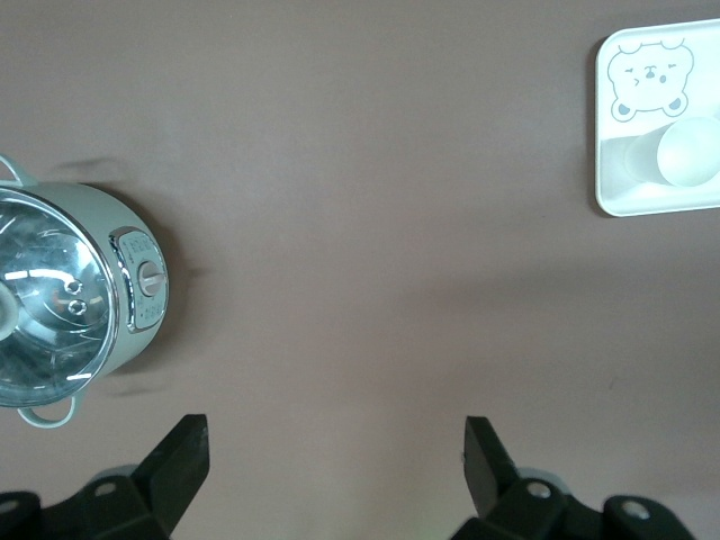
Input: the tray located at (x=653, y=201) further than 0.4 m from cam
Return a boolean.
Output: True
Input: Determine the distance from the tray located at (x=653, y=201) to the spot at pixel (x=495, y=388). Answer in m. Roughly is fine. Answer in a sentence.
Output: The distance from the tray located at (x=653, y=201) to the spot at pixel (x=495, y=388) is 0.32 m.
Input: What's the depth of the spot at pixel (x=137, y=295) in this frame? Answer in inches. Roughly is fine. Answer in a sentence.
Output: In camera coordinates, the spot at pixel (x=137, y=295) has a depth of 19 in.
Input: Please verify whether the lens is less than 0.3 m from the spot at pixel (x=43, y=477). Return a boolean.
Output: False
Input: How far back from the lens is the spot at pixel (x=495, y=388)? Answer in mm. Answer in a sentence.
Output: Seen from the camera, the spot at pixel (x=495, y=388) lies at a depth of 608 mm.
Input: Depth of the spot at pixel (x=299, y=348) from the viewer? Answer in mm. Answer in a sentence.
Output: The spot at pixel (x=299, y=348) appears at a camera distance of 601 mm.
